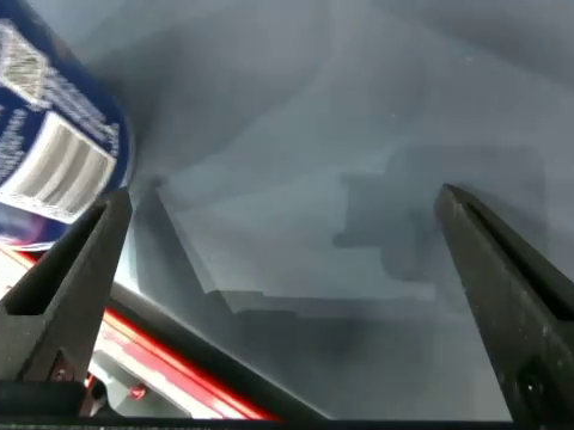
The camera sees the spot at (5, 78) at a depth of 0.078m.
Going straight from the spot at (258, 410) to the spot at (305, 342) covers 0.025m.
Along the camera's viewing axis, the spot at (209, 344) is 0.125m out.
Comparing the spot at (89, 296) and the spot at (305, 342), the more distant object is the spot at (305, 342).
